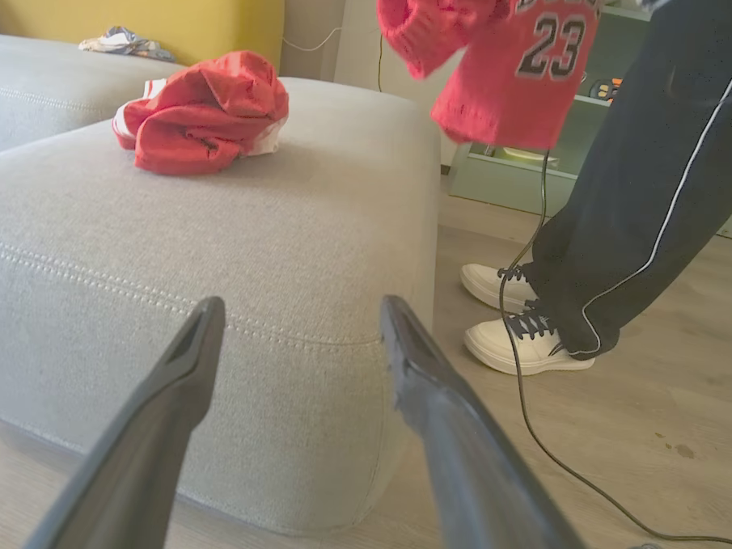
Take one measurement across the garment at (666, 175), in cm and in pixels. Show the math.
Actual size: about 22.3 cm
Opposite edges: (599, 132), (728, 216)
Size in pixels = sqrt((728 - 599)^2 + (216 - 132)^2) = 154 px
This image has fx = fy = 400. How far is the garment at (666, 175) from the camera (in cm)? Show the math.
Distance from the camera = focal length * actual size / size in pixels = 400 * 22.3 / 154 = 57.9 cm
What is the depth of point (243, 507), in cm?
37.4
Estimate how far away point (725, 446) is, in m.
0.690
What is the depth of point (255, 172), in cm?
45.3
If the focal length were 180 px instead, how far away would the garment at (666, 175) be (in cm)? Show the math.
Distance from the camera = focal length * actual size / size in pixels = 180 * 22.3 / 154 = 26.1 cm
